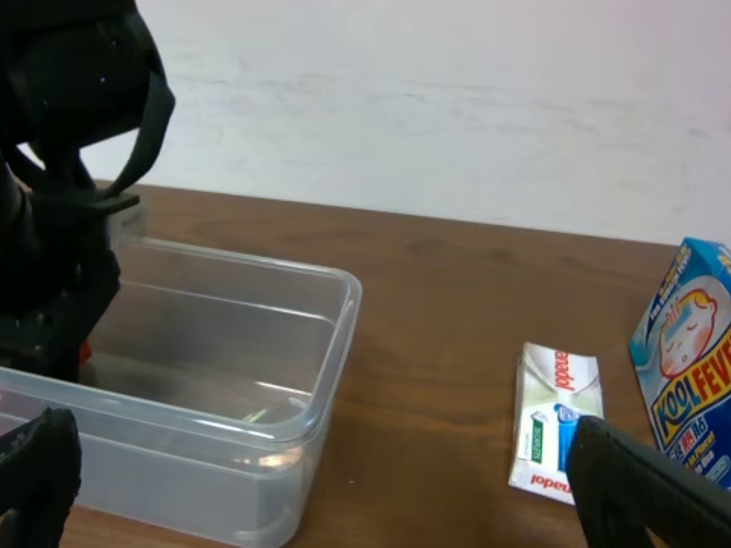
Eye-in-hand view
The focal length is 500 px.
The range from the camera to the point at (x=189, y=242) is 51 cm.
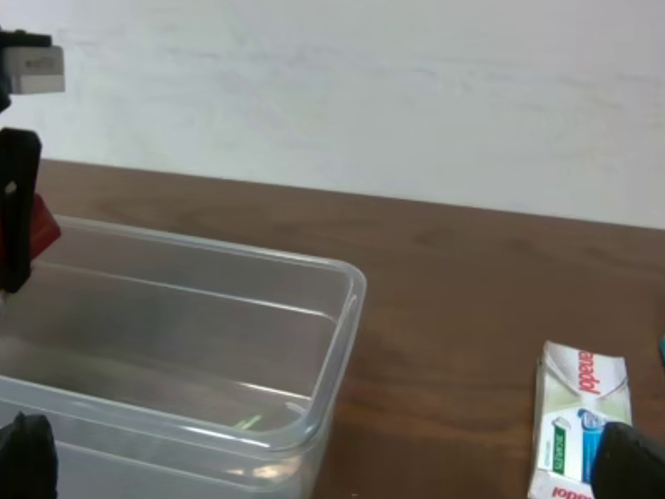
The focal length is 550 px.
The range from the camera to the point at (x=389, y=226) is 56 cm.
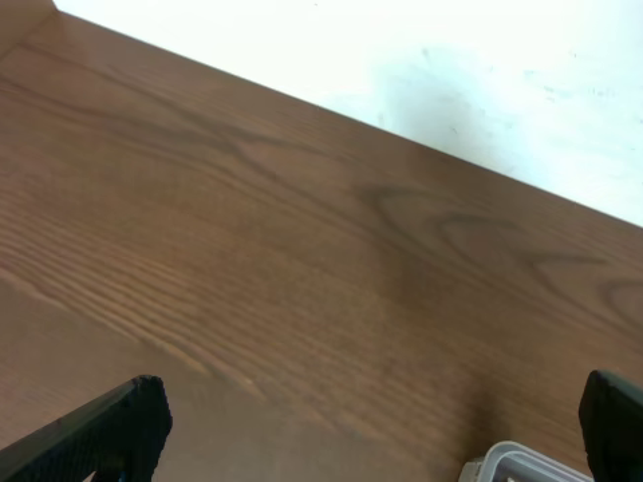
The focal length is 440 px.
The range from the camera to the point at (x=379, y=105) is 53 cm.
